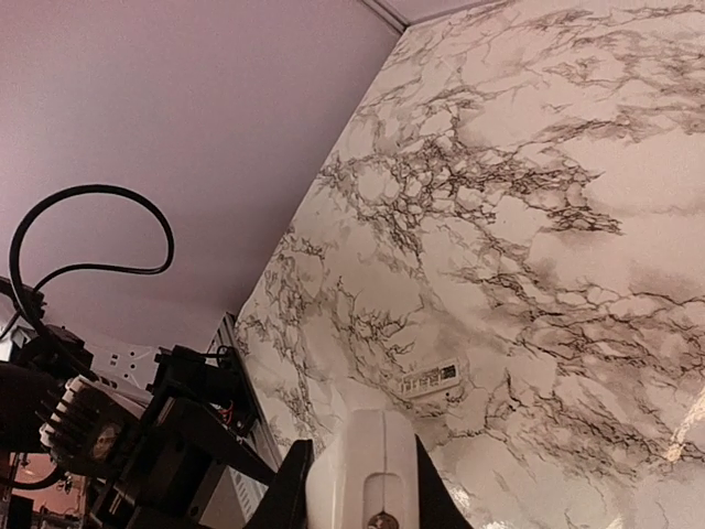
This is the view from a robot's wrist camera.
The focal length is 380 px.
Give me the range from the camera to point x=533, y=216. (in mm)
292
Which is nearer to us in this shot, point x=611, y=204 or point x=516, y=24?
point x=611, y=204
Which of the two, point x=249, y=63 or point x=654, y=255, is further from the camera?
point x=249, y=63
